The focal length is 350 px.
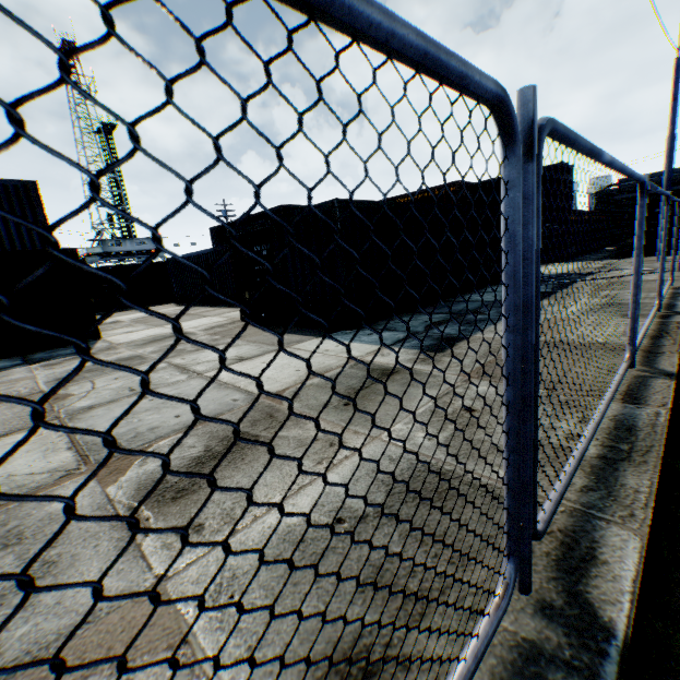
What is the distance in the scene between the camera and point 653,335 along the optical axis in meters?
5.40

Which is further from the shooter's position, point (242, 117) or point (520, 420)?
point (520, 420)

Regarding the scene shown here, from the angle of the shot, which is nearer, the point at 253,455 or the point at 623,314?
the point at 253,455

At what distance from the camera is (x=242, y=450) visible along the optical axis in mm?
3428

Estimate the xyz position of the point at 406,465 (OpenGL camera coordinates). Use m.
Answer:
(0.55, -1.04, -2.87)

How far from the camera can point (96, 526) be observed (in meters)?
2.59

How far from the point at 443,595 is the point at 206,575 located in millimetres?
1339

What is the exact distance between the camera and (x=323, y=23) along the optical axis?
62 cm

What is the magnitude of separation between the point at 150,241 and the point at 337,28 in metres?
62.5

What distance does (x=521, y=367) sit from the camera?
140 cm

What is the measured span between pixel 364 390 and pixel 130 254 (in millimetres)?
63282

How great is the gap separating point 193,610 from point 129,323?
15888 mm

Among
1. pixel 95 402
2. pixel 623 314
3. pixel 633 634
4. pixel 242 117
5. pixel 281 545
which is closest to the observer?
pixel 242 117

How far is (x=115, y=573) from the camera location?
2146 mm

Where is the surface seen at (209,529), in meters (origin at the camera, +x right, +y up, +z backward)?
(-0.90, -1.31, -2.42)

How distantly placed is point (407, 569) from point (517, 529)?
71cm

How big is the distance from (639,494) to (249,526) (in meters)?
2.59

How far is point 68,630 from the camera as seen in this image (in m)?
1.82

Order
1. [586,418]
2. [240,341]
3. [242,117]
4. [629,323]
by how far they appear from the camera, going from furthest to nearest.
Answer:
[240,341] > [629,323] > [586,418] > [242,117]

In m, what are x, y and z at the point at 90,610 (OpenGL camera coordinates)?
(-0.31, -0.34, -0.43)

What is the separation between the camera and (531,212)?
4.31 ft

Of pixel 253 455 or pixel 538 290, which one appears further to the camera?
pixel 253 455

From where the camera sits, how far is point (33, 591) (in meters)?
0.39
